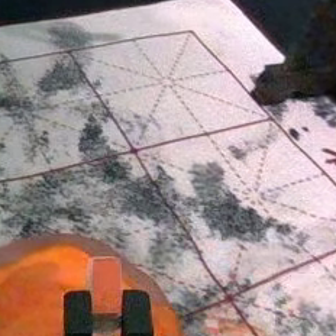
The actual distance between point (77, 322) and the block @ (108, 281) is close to 1.5 cm.
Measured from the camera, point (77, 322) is 14.8 cm away.
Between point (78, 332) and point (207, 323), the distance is 12.6 cm.
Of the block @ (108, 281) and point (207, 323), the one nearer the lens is the block @ (108, 281).
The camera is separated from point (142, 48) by 39.8 cm.
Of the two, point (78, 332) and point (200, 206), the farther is point (200, 206).
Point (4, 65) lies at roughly 35.6 cm from the camera.
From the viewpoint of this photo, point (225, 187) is 32.2 cm away.
